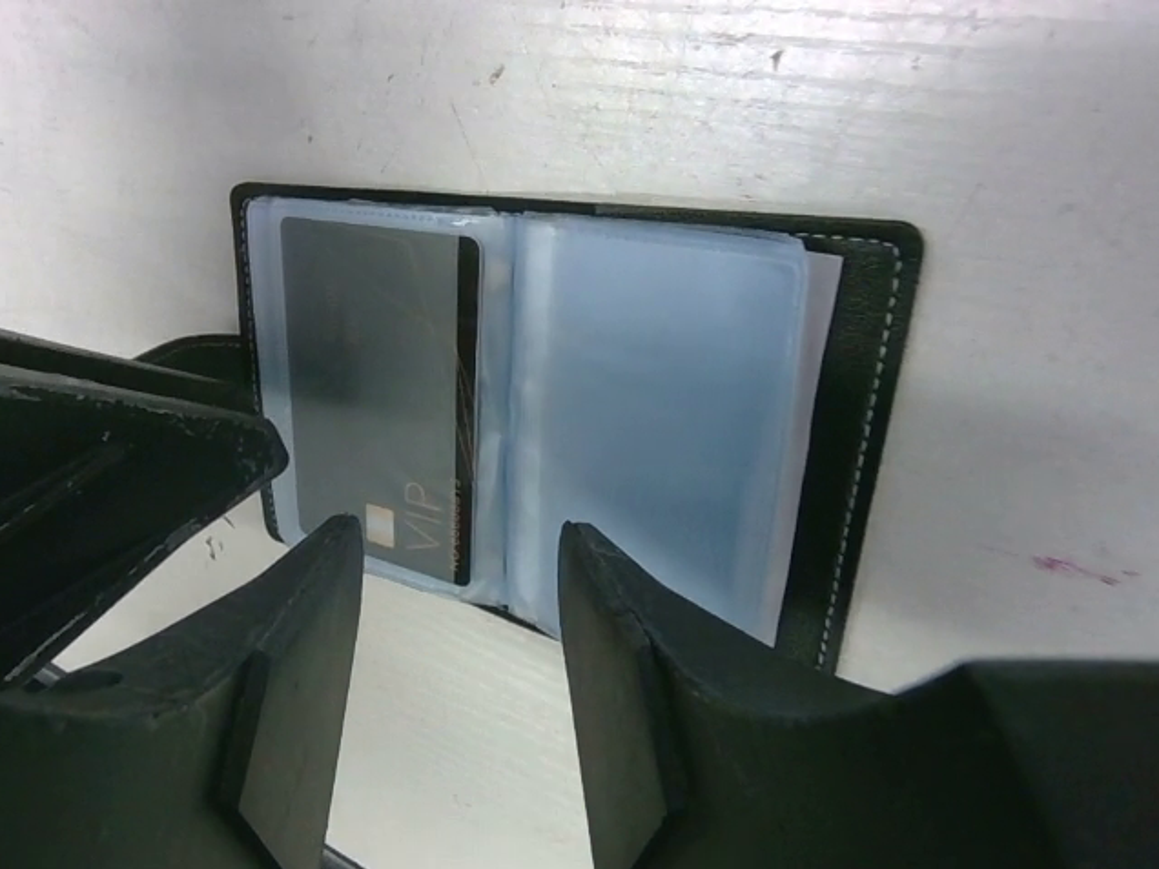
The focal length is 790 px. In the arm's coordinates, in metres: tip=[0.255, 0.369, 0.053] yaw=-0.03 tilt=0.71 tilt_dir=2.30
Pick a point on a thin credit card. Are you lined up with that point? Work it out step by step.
Thin credit card: at (379, 281)
Going straight down, the gripper lands at: (536, 469)
Gap right in the picture ≈ -0.040 m
Gap up in the picture ≈ 0.039 m
Picture right, in the arm's axes = (cos(yaw), sin(yaw)) = (cos(-0.03), sin(-0.03)) = (1.000, -0.030)
Picture up, in the arm's axes = (-sin(yaw), cos(yaw)) = (0.030, 1.000)
Move = gap right · picture right + gap up · picture up = -0.040 · (1.000, -0.030) + 0.039 · (0.030, 1.000) = (-0.039, 0.040) m
Goal = tip + move = (0.255, 0.369) + (-0.039, 0.040) = (0.216, 0.409) m
Length of the move = √((-0.039)² + 0.040²) = 0.056 m
Lined up (within 0.02 m)? 0.056 ≥ 0.02, so no
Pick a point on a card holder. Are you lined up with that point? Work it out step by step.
Card holder: at (529, 232)
Going straight down, the gripper lands at: (536, 469)
Gap right in the picture ≈ -0.005 m
Gap up in the picture ≈ 0.052 m
Picture right, in the arm's axes = (cos(yaw), sin(yaw)) = (cos(-0.03), sin(-0.03)) = (1.000, -0.030)
Picture up, in the arm's axes = (-sin(yaw), cos(yaw)) = (0.030, 1.000)
Move = gap right · picture right + gap up · picture up = -0.005 · (1.000, -0.030) + 0.052 · (0.030, 1.000) = (-0.003, 0.052) m
Goal = tip + move = (0.255, 0.369) + (-0.003, 0.052) = (0.252, 0.421) m
Length of the move = √((-0.003)² + 0.052²) = 0.052 m
Lined up (within 0.02 m)? 0.052 ≥ 0.02, so no
